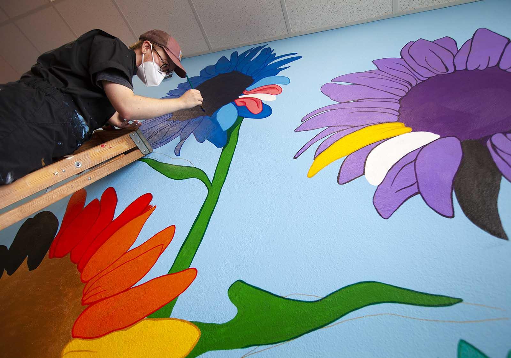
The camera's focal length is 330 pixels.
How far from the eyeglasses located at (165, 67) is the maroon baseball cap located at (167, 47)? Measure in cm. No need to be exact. 9
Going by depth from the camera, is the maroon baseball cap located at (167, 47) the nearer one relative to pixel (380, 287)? no
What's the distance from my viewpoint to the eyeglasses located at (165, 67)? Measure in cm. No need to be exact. 135
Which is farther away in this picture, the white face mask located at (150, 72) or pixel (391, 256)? white face mask located at (150, 72)
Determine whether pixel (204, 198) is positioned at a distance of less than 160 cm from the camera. yes
